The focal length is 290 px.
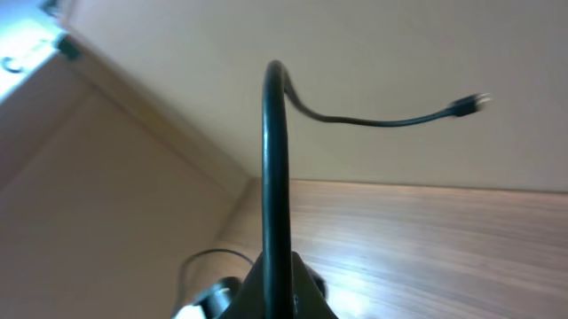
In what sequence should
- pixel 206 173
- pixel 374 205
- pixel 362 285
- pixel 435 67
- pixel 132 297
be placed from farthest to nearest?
pixel 206 173
pixel 132 297
pixel 374 205
pixel 362 285
pixel 435 67

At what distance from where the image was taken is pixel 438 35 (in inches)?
14.52

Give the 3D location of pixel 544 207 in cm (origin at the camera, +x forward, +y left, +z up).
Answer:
(49.8, -46.0, -8.6)

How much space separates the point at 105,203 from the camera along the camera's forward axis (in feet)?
2.805

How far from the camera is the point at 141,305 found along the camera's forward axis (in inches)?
35.80

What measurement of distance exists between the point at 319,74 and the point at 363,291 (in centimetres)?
45.7

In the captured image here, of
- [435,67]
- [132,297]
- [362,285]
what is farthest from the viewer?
[132,297]

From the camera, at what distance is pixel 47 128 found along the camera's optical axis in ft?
2.516

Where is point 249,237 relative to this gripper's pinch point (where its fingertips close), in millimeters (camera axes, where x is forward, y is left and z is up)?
(865, 104, -230)

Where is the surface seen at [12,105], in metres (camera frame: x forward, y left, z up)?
(0.721, 0.678, 0.133)

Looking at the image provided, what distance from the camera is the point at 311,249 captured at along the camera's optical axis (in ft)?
2.516

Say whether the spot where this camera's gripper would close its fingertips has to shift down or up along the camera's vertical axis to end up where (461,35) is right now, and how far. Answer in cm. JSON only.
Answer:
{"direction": "up", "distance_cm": 19.0}

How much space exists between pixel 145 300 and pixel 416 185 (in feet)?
2.904

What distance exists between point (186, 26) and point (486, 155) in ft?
2.022

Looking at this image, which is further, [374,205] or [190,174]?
[190,174]

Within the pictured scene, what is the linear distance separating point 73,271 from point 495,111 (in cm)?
105.0

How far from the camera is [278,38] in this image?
49.5cm

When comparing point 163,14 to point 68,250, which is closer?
point 163,14

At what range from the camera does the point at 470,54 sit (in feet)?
1.216

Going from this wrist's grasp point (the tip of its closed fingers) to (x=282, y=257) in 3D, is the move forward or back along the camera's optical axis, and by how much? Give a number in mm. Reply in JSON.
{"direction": "back", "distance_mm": 28}

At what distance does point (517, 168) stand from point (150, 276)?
3.323 feet

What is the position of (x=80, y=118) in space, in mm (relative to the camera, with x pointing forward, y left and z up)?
(819, 576, 116)

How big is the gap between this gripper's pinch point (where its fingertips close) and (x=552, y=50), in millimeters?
417

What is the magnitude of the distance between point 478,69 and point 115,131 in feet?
3.023

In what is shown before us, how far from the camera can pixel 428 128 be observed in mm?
518

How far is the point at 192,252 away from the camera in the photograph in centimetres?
102.7

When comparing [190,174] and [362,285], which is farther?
[190,174]
